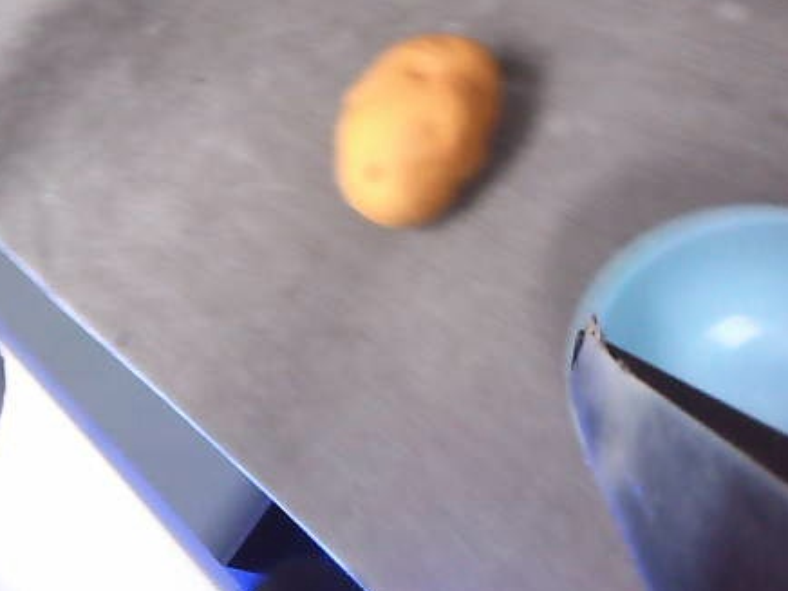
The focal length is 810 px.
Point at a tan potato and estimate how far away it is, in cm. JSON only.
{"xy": [418, 116], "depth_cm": 35.3}
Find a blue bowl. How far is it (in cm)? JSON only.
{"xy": [732, 297], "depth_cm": 31.4}
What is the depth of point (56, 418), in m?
0.445
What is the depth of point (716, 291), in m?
0.314
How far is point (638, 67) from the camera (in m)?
0.377
